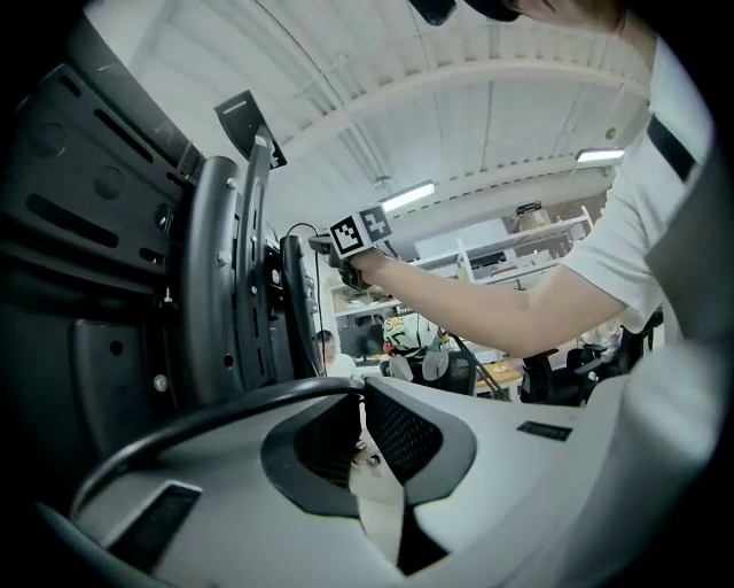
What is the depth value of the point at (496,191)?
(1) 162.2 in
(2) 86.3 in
2
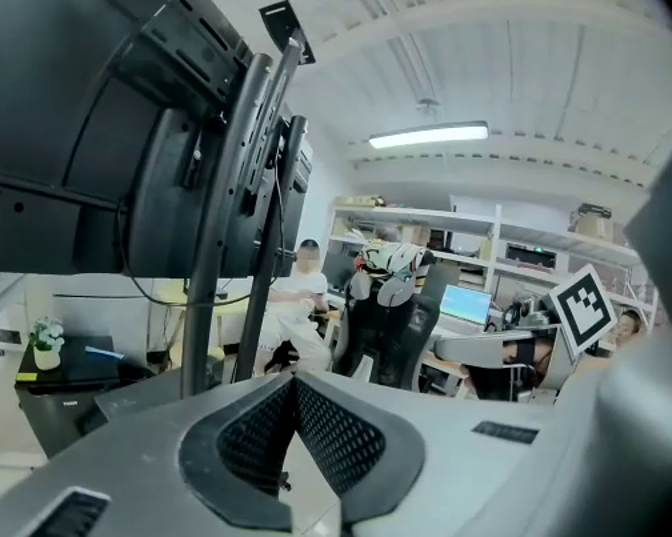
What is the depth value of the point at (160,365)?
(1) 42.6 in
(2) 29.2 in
1
